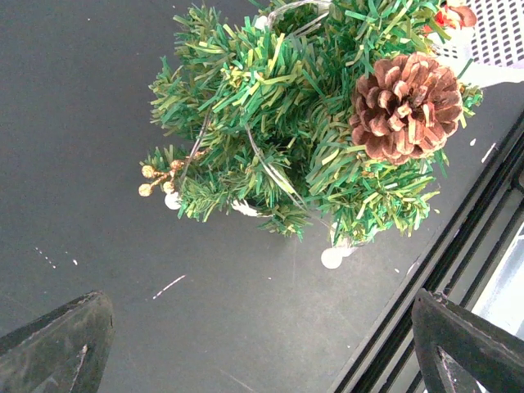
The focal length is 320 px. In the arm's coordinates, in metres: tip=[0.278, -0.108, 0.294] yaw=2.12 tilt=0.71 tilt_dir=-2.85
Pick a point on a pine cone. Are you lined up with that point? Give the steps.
Pine cone: at (408, 104)
Where the gripper would land if it went straight down: (214, 285)
Gap right in the image ≈ 0.053 m
Gap up in the image ≈ 0.072 m
Image right, in the arm's axes = (cos(yaw), sin(yaw)) = (cos(2.12), sin(2.12)) = (-0.522, 0.853)
Image up, in the arm's axes = (-sin(yaw), cos(yaw)) = (-0.853, -0.522)
Move = gap right × image right + gap up × image up = 0.053 × (-0.522, 0.853) + 0.072 × (-0.853, -0.522) = (-0.089, 0.008) m
New position = tip + move = (0.278, -0.108) + (-0.089, 0.008) = (0.189, -0.100) m
Length of the move = √((-0.089)² + 0.008²) = 0.089 m
Lined up (within 0.02 m)? 0.089 ≥ 0.02, so no
